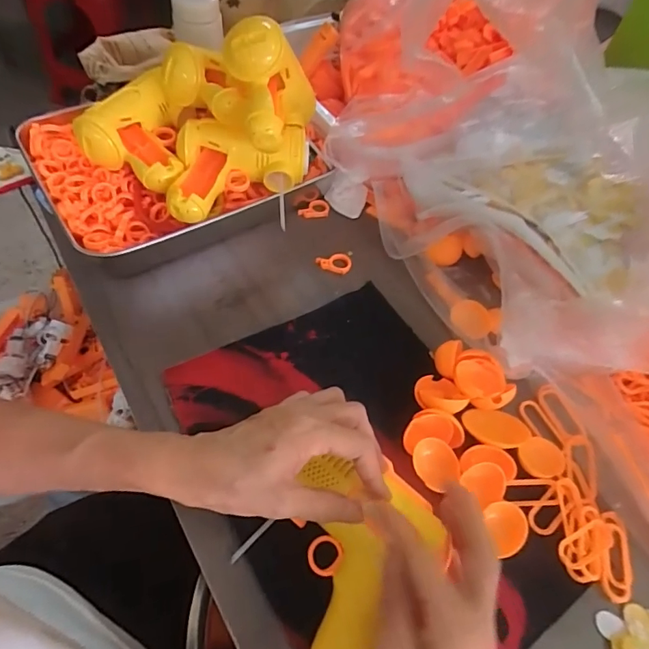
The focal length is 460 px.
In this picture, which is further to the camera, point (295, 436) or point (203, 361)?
point (203, 361)

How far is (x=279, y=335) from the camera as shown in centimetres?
44.3

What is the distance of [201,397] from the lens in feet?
1.32

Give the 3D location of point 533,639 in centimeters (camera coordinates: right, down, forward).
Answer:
(14.4, 21.8, 33.0)

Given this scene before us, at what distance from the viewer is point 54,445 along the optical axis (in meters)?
0.28

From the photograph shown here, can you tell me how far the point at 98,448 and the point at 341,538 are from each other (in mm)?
170

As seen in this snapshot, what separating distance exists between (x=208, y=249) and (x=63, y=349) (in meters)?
0.31

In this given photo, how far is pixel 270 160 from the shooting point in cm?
46.2

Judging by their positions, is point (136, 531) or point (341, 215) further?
point (341, 215)

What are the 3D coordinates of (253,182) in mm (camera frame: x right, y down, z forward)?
(-80, -158, 506)

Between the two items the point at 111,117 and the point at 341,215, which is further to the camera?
the point at 341,215

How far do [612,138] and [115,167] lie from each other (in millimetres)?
510

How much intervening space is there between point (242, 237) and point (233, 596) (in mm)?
346

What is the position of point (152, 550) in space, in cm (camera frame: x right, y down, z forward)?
(-16.1, 21.0, 43.9)

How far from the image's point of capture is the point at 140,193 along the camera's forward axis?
1.609ft

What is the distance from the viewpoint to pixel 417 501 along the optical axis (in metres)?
0.33

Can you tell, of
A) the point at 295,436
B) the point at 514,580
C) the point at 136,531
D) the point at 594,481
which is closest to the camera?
the point at 295,436

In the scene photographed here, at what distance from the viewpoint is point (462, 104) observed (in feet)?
1.60

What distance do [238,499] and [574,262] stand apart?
0.38 meters

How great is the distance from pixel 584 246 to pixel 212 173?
387 mm

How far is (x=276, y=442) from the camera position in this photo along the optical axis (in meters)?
0.28

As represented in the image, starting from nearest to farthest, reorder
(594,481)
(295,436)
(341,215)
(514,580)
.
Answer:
(295,436) → (514,580) → (594,481) → (341,215)

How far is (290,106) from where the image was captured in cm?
47.5
